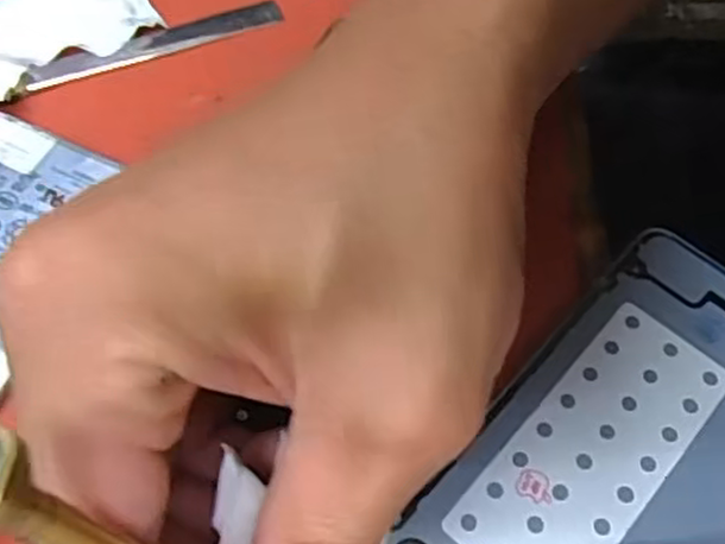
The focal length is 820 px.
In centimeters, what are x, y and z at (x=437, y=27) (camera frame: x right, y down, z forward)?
(1.4, -4.4, 14.8)

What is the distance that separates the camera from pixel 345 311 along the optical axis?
0.424ft

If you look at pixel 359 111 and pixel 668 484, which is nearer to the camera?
pixel 359 111

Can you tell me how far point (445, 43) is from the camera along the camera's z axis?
0.14 metres

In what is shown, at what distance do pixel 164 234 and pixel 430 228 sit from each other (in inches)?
1.60

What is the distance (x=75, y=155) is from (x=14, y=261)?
133 mm

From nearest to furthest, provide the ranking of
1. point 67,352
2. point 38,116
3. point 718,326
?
point 67,352
point 718,326
point 38,116

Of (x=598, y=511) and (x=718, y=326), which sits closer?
(x=598, y=511)

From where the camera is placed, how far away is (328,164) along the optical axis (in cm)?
12.9

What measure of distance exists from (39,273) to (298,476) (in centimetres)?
5.5

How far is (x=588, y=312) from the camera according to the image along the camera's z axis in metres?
0.22

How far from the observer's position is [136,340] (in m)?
0.12

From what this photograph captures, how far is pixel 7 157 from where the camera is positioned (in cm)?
24.6

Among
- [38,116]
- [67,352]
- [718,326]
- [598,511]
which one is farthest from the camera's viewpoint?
[38,116]

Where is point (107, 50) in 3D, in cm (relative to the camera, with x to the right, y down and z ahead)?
(-8.2, -7.2, 27.0)

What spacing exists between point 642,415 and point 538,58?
0.10 meters

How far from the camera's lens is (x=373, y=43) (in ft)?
0.48

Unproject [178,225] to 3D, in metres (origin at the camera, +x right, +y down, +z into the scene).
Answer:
(-0.027, -0.007, 0.123)

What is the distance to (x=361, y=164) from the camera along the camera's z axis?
5.13 inches

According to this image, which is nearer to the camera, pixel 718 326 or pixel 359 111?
pixel 359 111

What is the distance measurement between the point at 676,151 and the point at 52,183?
0.927 ft

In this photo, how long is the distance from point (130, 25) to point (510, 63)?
172mm

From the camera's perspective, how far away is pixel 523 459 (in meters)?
0.20
